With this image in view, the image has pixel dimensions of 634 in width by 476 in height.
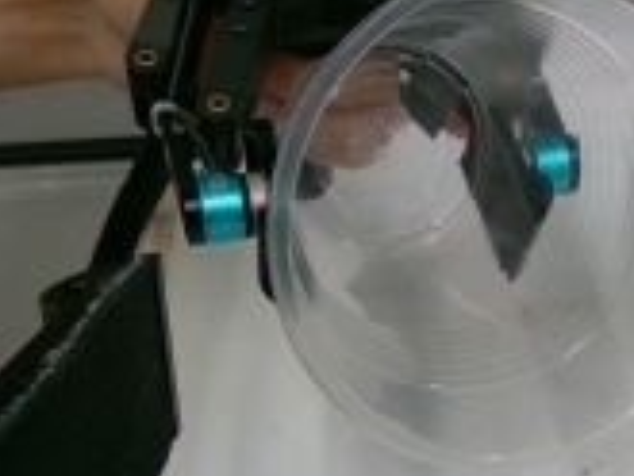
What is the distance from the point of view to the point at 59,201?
5.455ft

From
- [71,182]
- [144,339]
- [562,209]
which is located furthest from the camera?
[71,182]

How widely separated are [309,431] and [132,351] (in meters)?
0.200

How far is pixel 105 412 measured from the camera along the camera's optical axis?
8.3cm

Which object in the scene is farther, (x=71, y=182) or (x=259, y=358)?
(x=71, y=182)

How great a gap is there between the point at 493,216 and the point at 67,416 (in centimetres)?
13.0

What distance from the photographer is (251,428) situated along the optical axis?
0.286 meters

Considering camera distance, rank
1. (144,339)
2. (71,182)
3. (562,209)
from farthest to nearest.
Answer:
(71,182)
(562,209)
(144,339)

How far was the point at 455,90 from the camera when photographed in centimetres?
20.8

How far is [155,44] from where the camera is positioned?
0.675 feet

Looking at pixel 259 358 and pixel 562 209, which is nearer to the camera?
pixel 562 209

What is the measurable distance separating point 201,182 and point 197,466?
12.5 centimetres

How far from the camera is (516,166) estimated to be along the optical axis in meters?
0.184

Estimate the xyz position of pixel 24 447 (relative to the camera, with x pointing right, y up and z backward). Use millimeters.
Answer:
(-23, -17, -69)

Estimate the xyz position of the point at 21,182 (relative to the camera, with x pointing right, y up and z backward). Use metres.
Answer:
(-0.574, 0.108, -1.721)

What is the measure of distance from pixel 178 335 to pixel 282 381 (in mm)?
49

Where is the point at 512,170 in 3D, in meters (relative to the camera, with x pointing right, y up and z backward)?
(0.045, 0.015, -0.187)

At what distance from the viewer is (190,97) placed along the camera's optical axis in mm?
207

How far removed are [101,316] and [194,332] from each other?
0.246 metres

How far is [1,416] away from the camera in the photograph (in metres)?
0.067

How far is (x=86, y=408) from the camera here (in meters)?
0.079

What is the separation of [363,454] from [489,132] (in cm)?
12.5
